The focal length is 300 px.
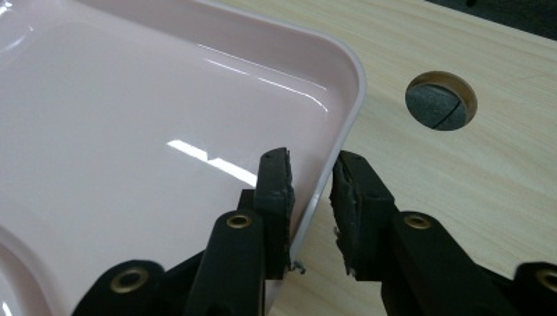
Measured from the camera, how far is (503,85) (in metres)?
0.215

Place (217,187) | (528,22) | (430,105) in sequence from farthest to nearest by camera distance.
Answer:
(528,22) > (430,105) > (217,187)

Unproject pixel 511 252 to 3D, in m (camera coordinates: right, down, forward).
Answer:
(0.140, 0.057, 0.178)

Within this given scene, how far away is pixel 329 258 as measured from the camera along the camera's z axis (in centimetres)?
18.9

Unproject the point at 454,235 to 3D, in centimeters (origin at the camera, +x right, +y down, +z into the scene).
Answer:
(10.9, 4.8, 18.5)

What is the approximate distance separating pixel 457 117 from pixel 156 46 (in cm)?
22.4

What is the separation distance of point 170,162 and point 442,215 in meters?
0.173

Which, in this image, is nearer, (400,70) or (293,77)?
(293,77)

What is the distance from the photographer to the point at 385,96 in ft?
0.730

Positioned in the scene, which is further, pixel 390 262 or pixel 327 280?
pixel 327 280

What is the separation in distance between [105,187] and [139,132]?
39mm

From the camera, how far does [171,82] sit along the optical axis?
0.201m

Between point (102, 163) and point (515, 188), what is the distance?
0.859 ft

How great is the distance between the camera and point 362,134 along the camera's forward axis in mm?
214

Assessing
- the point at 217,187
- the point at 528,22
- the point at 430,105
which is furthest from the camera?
the point at 528,22

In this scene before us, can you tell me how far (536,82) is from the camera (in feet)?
0.698

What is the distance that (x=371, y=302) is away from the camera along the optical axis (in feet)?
0.585

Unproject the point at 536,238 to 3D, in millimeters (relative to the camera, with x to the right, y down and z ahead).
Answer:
(156, 49, 179)

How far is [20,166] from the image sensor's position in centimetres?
19.3

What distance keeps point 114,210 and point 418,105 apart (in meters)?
0.220

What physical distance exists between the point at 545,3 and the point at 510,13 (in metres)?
0.114

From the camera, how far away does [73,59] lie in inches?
8.53

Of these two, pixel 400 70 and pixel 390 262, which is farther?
pixel 400 70
